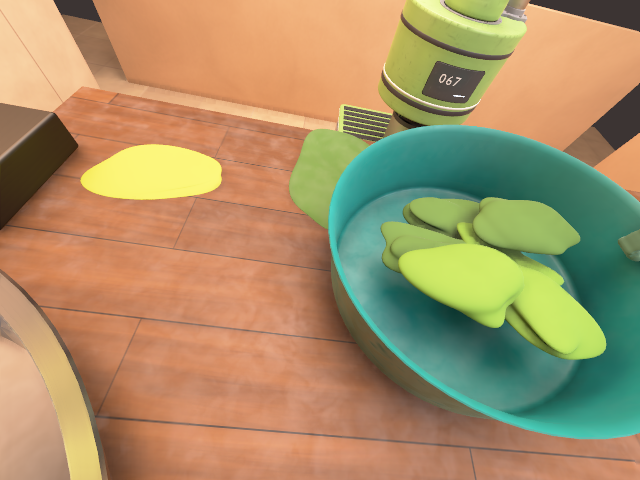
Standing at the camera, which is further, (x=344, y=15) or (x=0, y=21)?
(x=344, y=15)

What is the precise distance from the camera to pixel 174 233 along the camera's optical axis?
0.54 meters

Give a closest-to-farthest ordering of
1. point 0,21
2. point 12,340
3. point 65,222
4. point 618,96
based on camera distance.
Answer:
1. point 12,340
2. point 65,222
3. point 0,21
4. point 618,96

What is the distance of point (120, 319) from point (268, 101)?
197.0 centimetres

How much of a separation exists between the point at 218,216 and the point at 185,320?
232 millimetres

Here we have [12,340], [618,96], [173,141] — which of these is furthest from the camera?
[618,96]

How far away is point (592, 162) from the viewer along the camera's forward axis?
7.911 ft

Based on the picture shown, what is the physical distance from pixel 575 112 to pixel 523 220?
2288mm

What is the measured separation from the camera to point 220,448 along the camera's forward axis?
370mm

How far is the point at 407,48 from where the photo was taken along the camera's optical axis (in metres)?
0.74

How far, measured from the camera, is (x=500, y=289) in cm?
35.6

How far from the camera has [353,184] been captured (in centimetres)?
51.9

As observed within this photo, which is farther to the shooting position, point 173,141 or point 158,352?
point 173,141

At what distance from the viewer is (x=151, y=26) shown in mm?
1653

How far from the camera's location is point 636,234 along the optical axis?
0.41 meters

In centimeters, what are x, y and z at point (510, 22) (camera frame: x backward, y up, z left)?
(-71.0, 59.5, -52.1)

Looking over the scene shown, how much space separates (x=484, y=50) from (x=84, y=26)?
10.798 ft

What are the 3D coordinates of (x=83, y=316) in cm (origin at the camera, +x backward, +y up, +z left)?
(-43.2, -12.7, 39.4)

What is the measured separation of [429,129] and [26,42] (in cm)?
186.3

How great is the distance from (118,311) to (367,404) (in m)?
0.45

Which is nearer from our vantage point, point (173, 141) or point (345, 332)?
point (345, 332)

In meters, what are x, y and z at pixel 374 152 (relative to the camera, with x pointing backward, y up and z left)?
(-0.512, 0.172, -0.107)

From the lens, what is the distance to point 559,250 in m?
0.43
